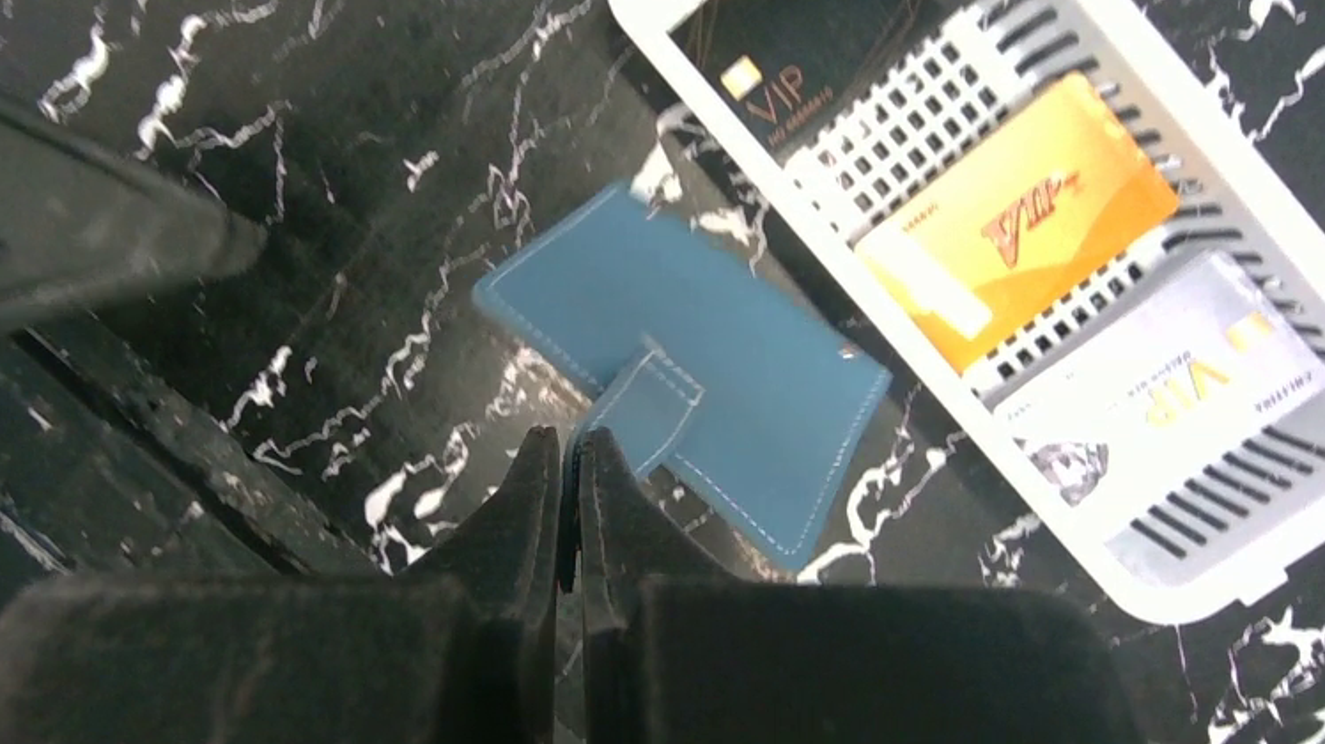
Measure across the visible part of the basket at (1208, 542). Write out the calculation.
Actual size: about 10.9 cm
Edges: (873, 321), (1180, 62)
Size in the image = sqrt((1180 - 873)^2 + (321 - 62)^2) = 402 px
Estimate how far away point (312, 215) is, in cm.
29.0
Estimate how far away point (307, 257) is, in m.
0.292
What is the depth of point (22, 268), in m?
0.128
